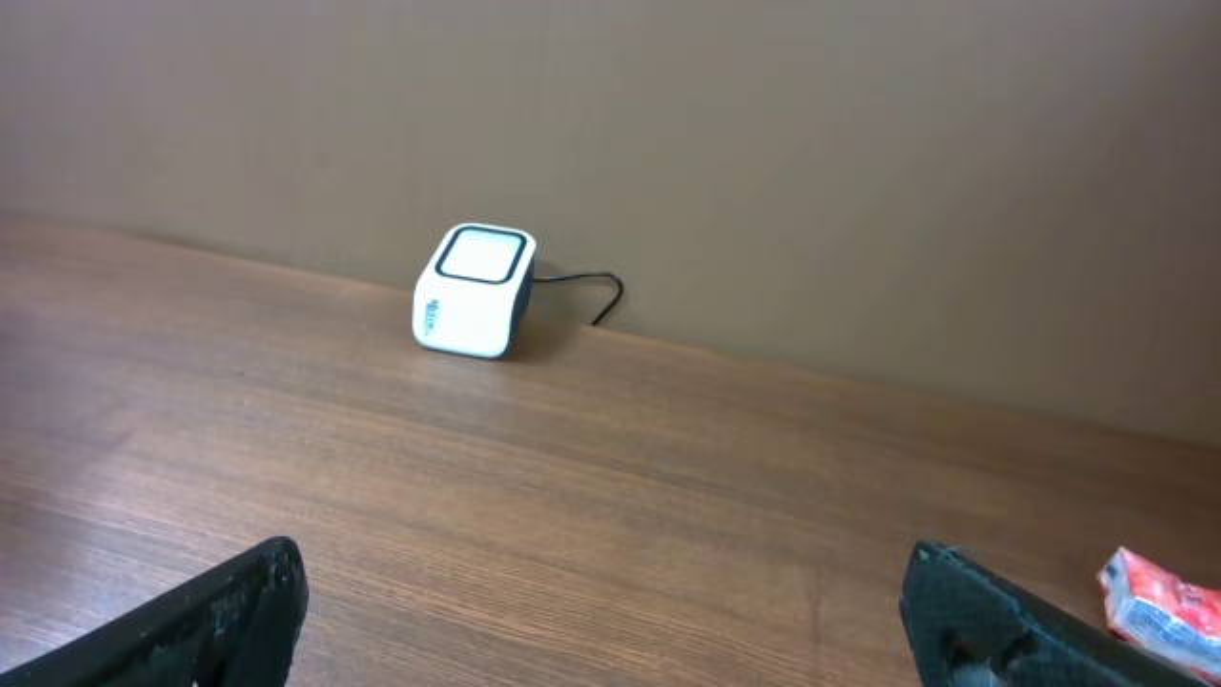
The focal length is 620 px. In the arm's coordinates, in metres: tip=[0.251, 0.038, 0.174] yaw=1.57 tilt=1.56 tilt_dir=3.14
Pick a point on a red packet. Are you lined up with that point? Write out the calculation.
Red packet: at (1164, 611)
Going straight down, the gripper lands: below the image
Gap right in the image ≈ 0.317 m
Gap up in the image ≈ 0.164 m
Image right, in the arm's axes = (cos(yaw), sin(yaw)) = (cos(1.57), sin(1.57)) = (0.001, 1.000)
Image up, in the arm's axes = (-sin(yaw), cos(yaw)) = (-1.000, 0.001)
Move = gap right × image right + gap up × image up = 0.317 × (0.001, 1.000) + 0.164 × (-1.000, 0.001) = (-0.164, 0.317) m
Target = tip + move = (0.251, 0.038) + (-0.164, 0.317) = (0.087, 0.355) m
Length of the move = √((-0.164)² + 0.317²) = 0.357 m
Lined up (within 0.02 m)? 0.357 ≥ 0.02, so no
